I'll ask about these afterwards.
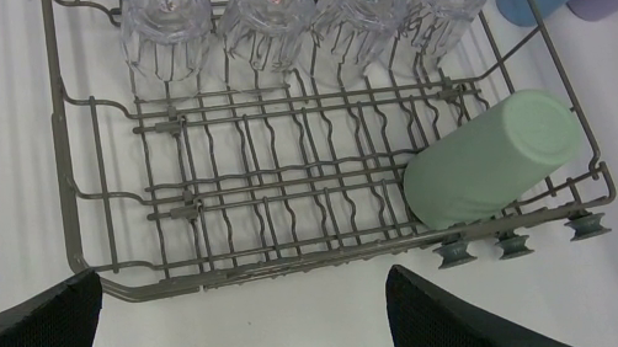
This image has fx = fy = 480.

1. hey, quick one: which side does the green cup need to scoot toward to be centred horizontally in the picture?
Left
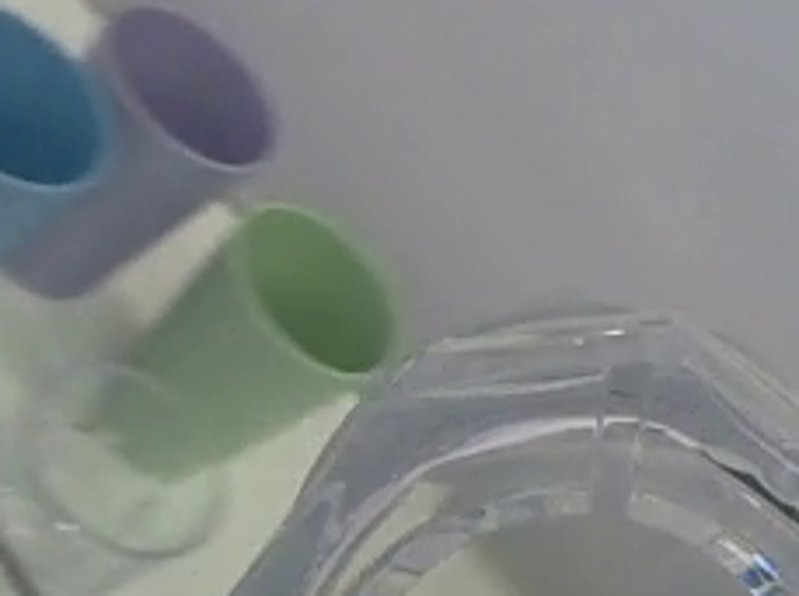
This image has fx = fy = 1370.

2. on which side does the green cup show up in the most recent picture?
Left
